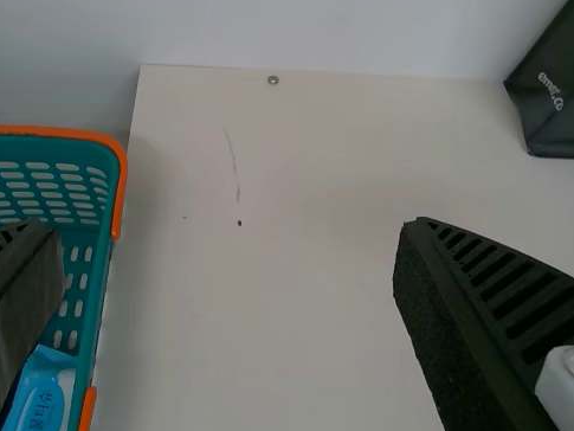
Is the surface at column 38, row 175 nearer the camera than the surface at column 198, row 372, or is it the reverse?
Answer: surface at column 198, row 372
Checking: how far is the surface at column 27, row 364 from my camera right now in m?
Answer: 0.485
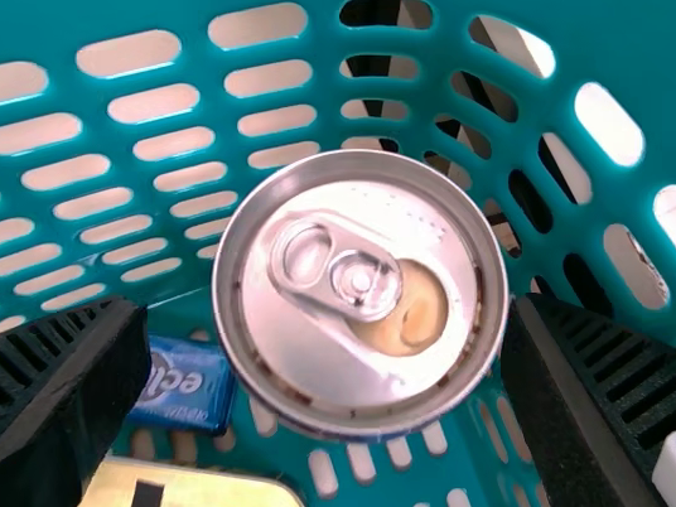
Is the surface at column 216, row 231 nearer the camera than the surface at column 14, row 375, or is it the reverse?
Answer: surface at column 14, row 375
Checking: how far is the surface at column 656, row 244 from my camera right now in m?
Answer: 0.102
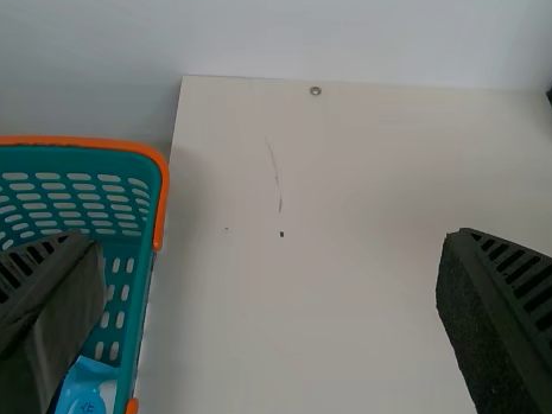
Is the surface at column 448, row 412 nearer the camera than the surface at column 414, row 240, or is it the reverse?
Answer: surface at column 448, row 412
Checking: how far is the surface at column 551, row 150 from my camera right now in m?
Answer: 0.560
